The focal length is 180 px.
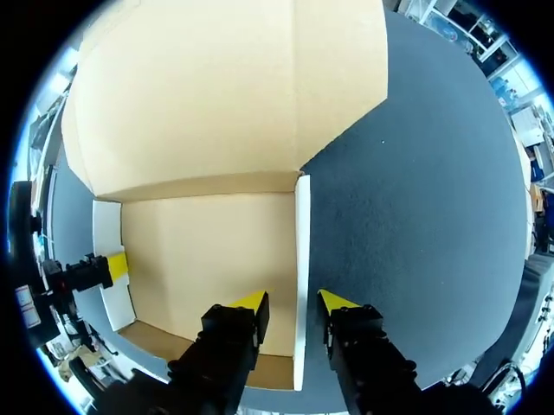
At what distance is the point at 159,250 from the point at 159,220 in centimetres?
2.8

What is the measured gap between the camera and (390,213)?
12.3 cm

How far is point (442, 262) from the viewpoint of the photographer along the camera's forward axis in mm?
120

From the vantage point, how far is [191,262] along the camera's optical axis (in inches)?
5.16

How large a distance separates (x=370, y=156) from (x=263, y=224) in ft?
0.31

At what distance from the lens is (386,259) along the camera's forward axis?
4.84 inches

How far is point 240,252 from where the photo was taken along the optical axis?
12.9cm

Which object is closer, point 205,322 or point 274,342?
point 205,322

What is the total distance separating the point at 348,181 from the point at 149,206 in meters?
0.17

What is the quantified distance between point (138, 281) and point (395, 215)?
0.814ft

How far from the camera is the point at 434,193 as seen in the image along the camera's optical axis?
0.398ft

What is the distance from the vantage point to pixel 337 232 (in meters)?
0.12

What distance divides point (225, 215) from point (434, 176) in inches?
7.08

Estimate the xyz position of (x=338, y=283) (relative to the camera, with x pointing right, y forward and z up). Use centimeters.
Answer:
(3.5, 12.4, -4.5)

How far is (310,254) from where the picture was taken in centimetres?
12.5

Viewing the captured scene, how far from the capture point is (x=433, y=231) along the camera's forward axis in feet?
0.40

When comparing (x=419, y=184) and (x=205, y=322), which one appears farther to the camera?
(x=419, y=184)

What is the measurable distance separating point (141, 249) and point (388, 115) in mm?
263

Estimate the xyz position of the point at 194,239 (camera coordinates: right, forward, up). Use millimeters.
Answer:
(-77, 131, -15)

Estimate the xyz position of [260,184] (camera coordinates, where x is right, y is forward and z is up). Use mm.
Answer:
(-19, 114, 24)
